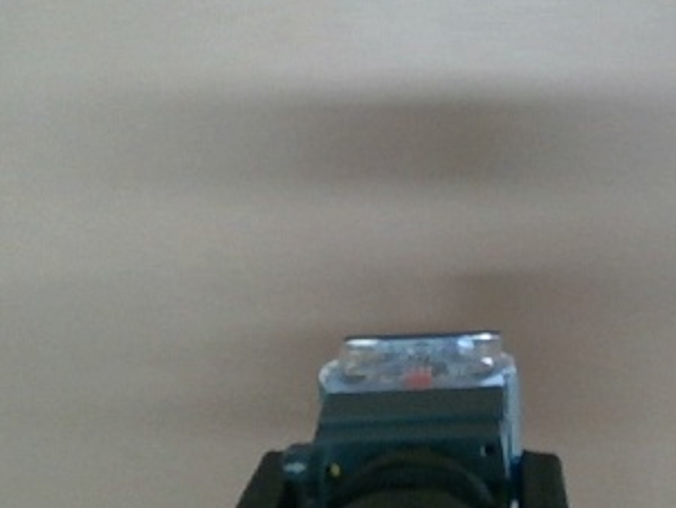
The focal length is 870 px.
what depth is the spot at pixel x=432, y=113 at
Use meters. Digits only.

0.268

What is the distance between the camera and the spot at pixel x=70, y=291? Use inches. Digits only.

11.7

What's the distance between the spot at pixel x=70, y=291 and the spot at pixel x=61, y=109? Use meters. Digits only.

0.058

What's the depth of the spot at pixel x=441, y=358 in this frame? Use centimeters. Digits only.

16.6

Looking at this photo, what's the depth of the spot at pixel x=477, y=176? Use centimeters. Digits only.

27.1

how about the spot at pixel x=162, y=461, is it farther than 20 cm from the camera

Yes.

